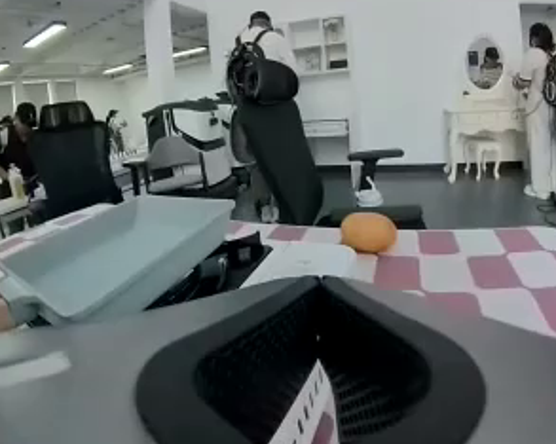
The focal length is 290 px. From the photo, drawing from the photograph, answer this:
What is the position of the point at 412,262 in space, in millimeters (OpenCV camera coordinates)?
(209, 72, 432)

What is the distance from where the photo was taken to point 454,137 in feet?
8.318

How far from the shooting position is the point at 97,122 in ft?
5.689

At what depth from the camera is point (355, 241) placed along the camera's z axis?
1.574 feet

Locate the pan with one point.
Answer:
(107, 245)

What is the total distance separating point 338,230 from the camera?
0.581 meters

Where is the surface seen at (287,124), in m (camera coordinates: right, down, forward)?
(0.031, -0.375, 1.065)

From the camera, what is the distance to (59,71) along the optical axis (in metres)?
5.477

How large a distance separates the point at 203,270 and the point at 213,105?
2814 millimetres

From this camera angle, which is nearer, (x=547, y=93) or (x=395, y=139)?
(x=547, y=93)

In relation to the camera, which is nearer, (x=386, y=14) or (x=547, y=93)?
(x=547, y=93)

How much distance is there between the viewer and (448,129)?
2.841 meters

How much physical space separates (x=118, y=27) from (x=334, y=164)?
14.862 feet

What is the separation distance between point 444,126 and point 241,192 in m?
2.526

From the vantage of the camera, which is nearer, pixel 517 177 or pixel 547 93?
pixel 547 93

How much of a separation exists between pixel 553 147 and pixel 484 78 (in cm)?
125.9

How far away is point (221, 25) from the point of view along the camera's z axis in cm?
342.0

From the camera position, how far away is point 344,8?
8.809 ft
